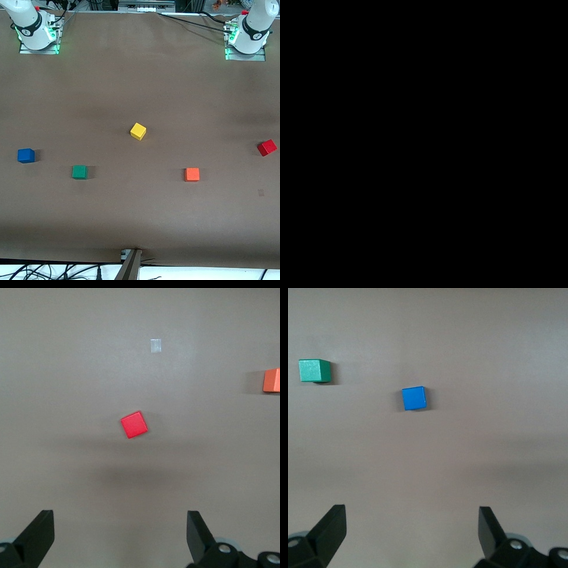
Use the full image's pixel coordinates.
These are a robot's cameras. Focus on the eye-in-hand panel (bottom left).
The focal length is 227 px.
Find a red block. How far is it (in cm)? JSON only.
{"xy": [133, 425], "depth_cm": 51.8}
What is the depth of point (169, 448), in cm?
56.5
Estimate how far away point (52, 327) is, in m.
0.523
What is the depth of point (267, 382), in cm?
51.1
